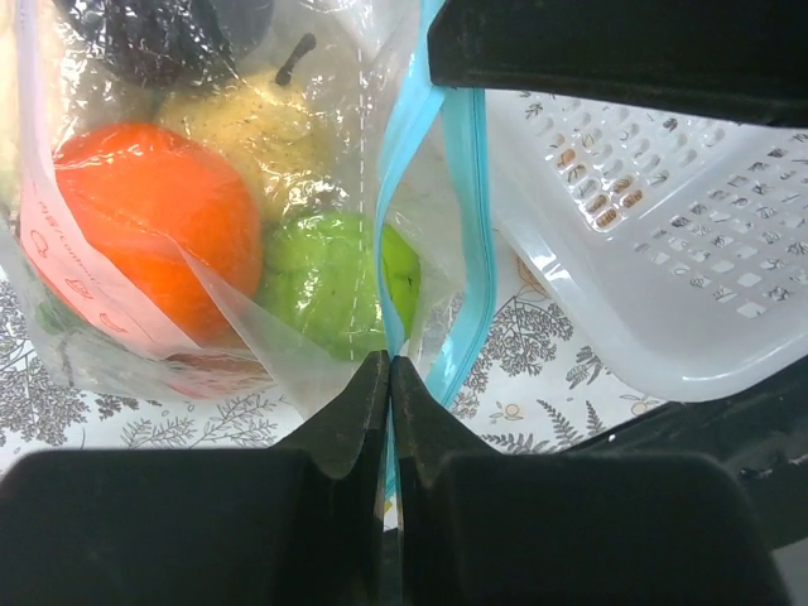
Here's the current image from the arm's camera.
Of the bag at x=195, y=246 and the white perforated basket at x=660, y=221, the fingertips are closer to the bag.
